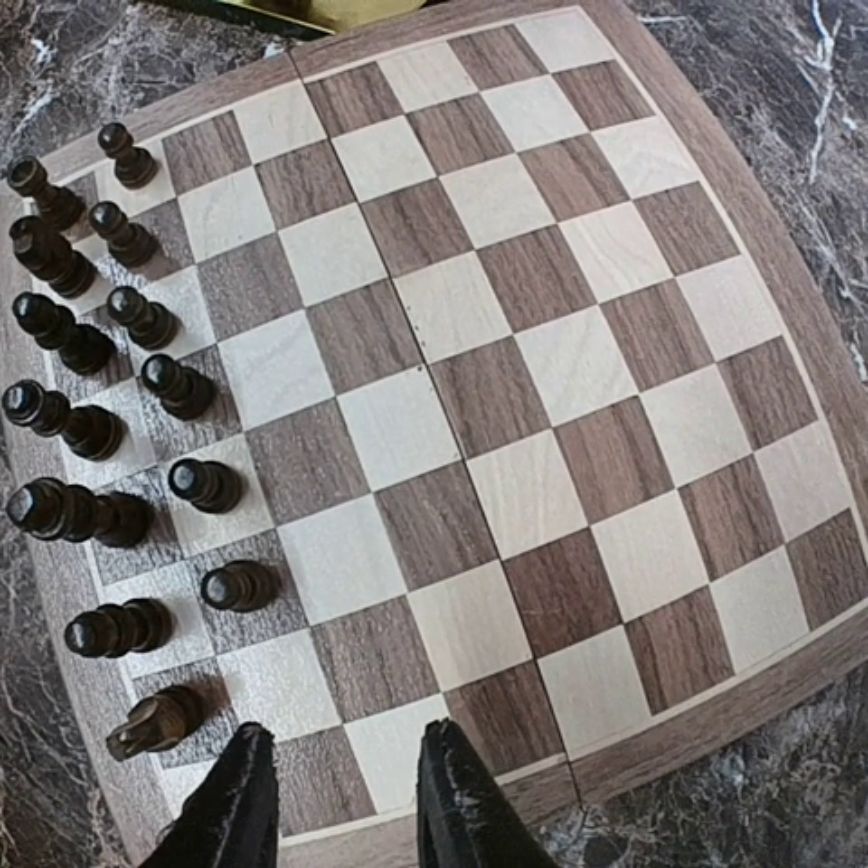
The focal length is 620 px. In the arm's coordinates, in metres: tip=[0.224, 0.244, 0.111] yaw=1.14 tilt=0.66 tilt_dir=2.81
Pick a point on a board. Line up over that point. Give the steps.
Board: at (545, 424)
Spot straight below the gripper: (370, 675)
Gap right in the picture: about 0.052 m
Gap up in the picture: about 0.071 m
Picture right, in the arm's axes = (cos(yaw), sin(yaw)) = (cos(1.14), sin(1.14)) = (0.418, 0.909)
Picture up, in the arm's axes = (-sin(yaw), cos(yaw)) = (-0.909, 0.418)
Move = gap right * picture right + gap up * picture up = 0.052 * (0.418, 0.909) + 0.071 * (-0.909, 0.418) = (-0.043, 0.077) m
Goal = tip + move = (0.224, 0.244) + (-0.043, 0.077) = (0.181, 0.321) m
Length of the move = sqrt((-0.043)^2 + 0.077^2) = 0.088 m
Lined up before moving (within 0.02 m)? 0.088 >= 0.02, so no
